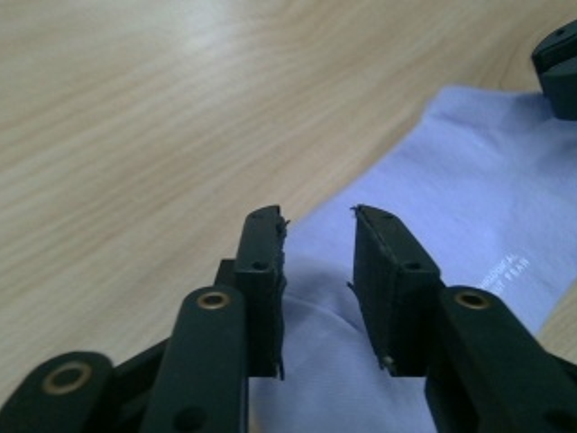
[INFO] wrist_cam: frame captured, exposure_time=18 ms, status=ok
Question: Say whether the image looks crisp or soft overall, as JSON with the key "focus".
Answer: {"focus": "soft"}

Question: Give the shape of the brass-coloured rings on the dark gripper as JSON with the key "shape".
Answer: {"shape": "round"}

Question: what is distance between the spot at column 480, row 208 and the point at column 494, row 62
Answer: 4.0 inches

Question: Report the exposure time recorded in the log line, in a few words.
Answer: 18 ms

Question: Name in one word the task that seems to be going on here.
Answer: Folding

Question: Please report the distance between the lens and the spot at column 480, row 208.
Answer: 6.4 inches

